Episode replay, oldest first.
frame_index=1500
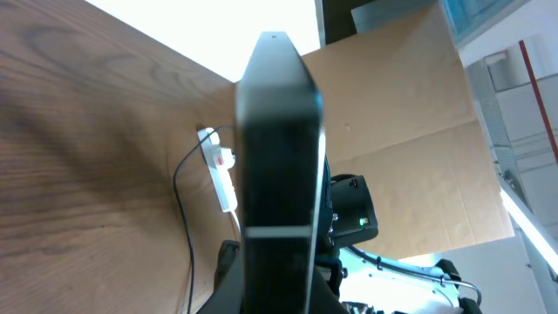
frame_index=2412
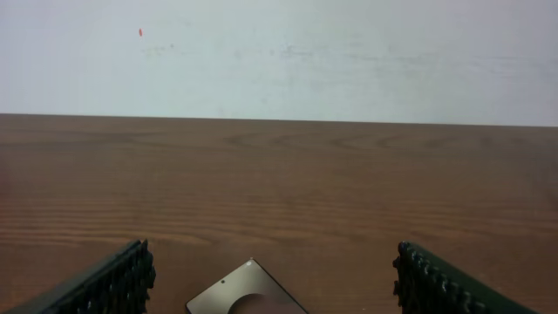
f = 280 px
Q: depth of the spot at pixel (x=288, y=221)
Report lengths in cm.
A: Around 35.0 centimeters
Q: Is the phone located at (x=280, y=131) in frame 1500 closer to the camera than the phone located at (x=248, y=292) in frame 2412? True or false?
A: True
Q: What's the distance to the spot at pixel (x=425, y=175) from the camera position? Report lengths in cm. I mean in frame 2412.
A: Around 46.7 centimeters
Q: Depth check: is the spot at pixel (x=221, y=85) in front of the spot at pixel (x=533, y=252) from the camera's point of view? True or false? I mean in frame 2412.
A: False
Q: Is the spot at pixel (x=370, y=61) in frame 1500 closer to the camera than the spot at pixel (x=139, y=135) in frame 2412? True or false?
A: False
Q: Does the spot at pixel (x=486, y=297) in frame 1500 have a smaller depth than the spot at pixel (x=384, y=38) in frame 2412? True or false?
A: False
